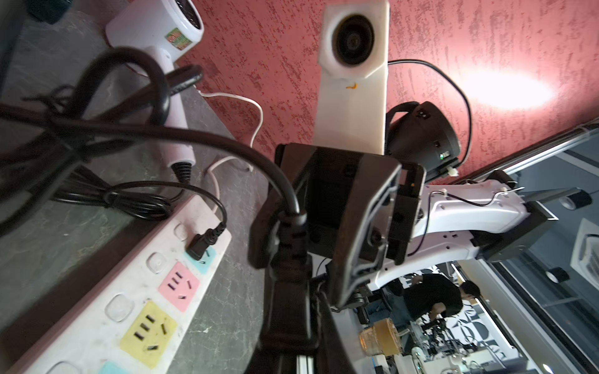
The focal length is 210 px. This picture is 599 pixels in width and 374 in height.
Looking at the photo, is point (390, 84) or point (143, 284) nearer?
point (143, 284)

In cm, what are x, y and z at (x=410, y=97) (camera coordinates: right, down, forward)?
(29.8, -21.7, 55.5)

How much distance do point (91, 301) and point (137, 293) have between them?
0.093ft

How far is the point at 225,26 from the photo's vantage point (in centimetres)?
45.0

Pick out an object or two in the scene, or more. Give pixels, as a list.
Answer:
- rubbery cord (195, 136)
- glossy black plug (290, 233)

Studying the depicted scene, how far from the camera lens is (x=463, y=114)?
1.929ft

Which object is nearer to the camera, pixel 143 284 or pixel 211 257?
pixel 143 284

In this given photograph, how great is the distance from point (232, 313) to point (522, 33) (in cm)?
81.3

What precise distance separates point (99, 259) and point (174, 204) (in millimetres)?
101

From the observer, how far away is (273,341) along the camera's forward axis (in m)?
0.067

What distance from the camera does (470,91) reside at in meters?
0.557

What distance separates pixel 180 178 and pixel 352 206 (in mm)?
251

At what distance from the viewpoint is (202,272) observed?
233 mm

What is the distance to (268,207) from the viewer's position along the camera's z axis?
0.264 ft

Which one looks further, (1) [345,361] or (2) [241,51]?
(2) [241,51]

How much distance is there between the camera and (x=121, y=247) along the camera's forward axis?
201 mm

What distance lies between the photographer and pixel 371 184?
0.313 feet

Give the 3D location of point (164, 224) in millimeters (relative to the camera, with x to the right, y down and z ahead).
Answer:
(-139, 38, 220)
